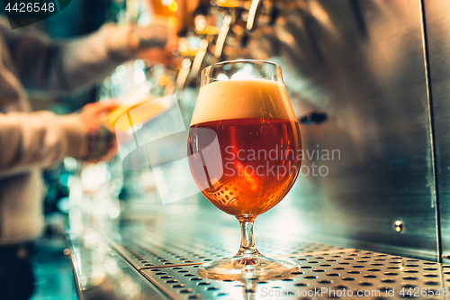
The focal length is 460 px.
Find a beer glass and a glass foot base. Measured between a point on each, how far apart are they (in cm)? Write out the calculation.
Beer glass: at (244, 156), depth ≈ 34.8 cm
Glass foot base: at (247, 268), depth ≈ 32.9 cm
Difference across the image ≈ 8.0 cm
Depth difference = 34.8 - 32.9 = 1.9 cm
Distance = √(difference across the image² + depth difference²) = √(8.0² + 1.9²) = 8.2 cm
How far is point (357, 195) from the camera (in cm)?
47.0
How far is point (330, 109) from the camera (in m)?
0.51
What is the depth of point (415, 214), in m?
0.40
